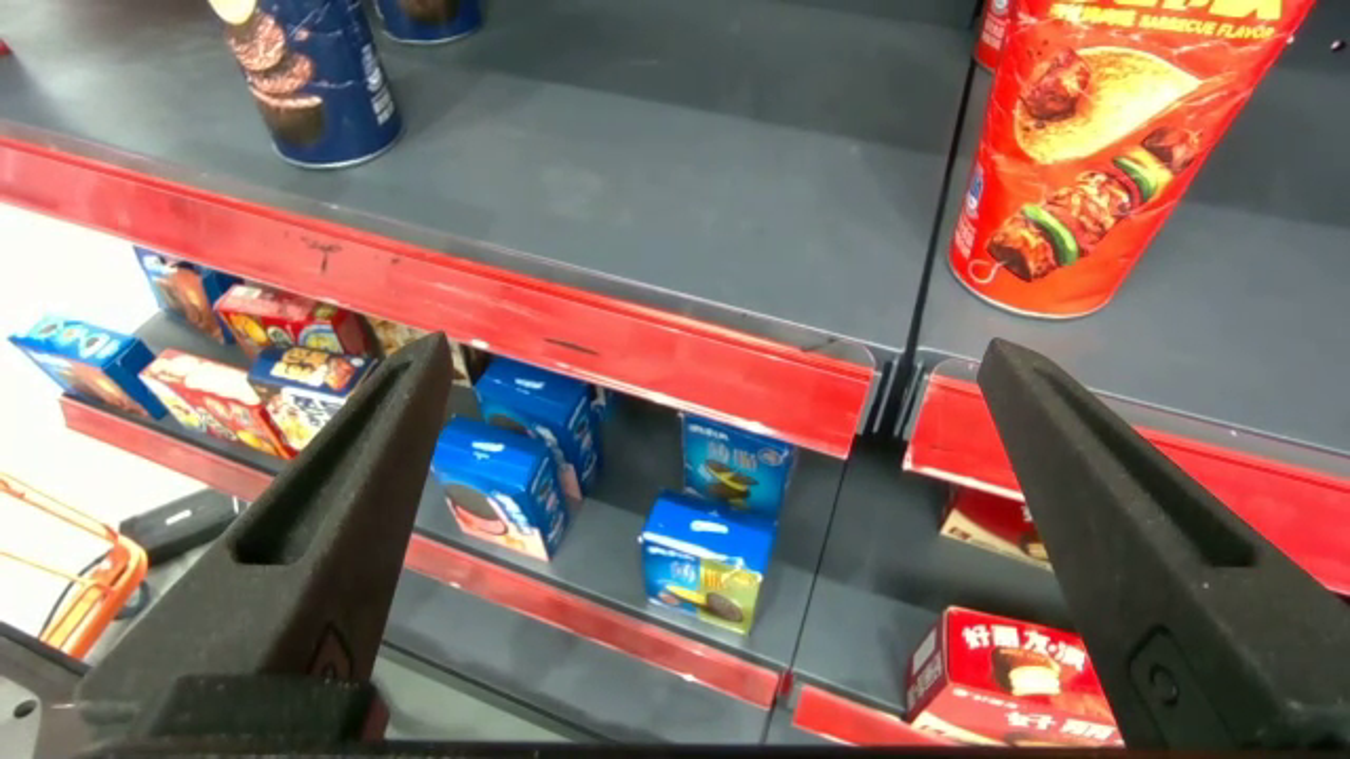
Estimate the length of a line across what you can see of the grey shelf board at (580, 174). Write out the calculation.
Actual span ≈ 40.1 cm
Edges: (155, 174), (941, 174)
Span in the image = 941 - 155 = 786 px
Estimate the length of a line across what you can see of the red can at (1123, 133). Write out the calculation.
Actual span ≈ 7.3 cm
Edges: (1005, 52), (1191, 179)
Span in the image = √((1191 - 1005)² + (179 - 52)²) = 225 px
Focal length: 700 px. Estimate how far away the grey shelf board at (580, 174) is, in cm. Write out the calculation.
Distance from the camera = focal length · actual span / span in the image = 700 · 40.1 / 786 = 35.7 cm
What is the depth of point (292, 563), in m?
0.078
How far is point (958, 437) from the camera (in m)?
0.268
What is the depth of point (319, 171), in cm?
35.8
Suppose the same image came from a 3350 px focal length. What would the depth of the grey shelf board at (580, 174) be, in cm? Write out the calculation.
Distance from the camera = focal length · actual span / span in the image = 3350 · 40.1 / 786 = 170.9 cm
